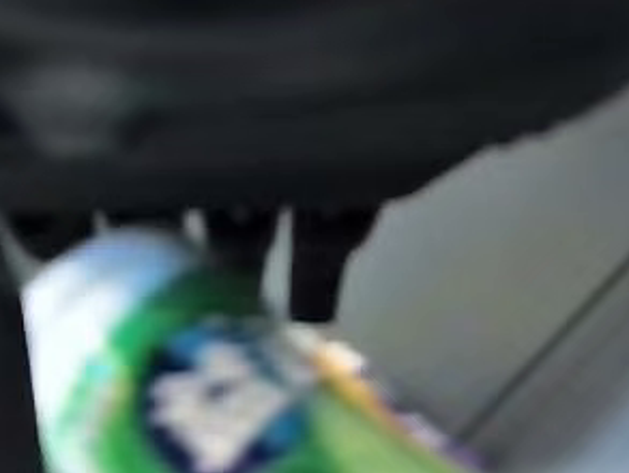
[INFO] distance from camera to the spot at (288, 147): 6.5 centimetres.
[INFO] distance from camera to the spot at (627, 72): 6.9 centimetres.
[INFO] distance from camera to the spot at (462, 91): 6.3 centimetres.
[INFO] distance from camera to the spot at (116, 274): 12.3 centimetres.
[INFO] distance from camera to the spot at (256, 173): 6.8 centimetres.
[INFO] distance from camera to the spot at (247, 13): 5.1 centimetres.
